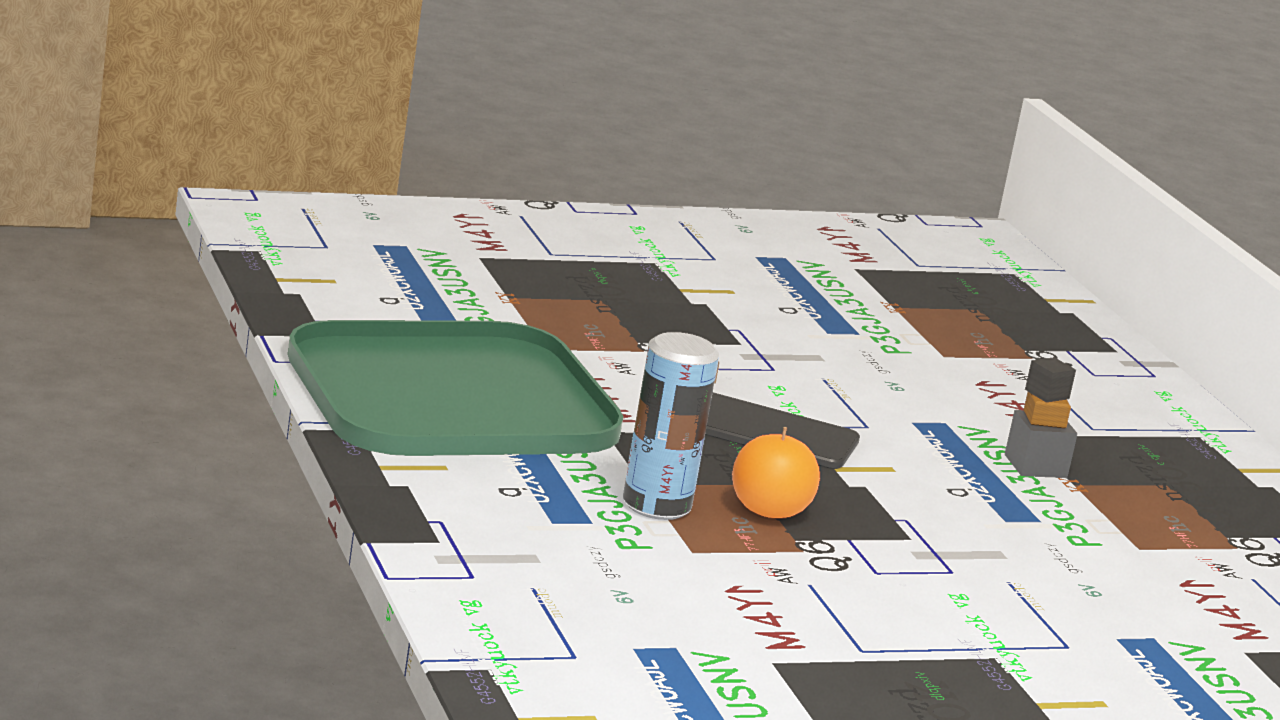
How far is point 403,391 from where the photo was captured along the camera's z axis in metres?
2.31

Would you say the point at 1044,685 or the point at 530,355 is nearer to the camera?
the point at 1044,685

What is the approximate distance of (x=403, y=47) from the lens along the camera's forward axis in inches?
182.83

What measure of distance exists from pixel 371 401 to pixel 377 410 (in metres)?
0.02

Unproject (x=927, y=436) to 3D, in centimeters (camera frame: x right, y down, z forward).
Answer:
(23.9, 6.4, 240.4)

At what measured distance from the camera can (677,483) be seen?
7.079 feet

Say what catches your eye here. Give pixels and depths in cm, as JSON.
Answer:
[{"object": "block", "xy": [1047, 412], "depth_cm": 234.9}]

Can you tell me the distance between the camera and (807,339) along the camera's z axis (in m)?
2.57

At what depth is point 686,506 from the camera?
2.17 meters

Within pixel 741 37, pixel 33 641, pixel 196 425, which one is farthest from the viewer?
pixel 741 37

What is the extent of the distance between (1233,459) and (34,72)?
8.110 feet

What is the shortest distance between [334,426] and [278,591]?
1329 mm

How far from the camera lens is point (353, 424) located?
2.20 meters

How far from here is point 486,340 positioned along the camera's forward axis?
96.04 inches

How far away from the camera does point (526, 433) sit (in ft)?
7.46

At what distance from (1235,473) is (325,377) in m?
0.77

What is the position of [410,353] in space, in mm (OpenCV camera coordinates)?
(-189, -5, 2387)

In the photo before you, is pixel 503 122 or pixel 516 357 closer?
pixel 516 357
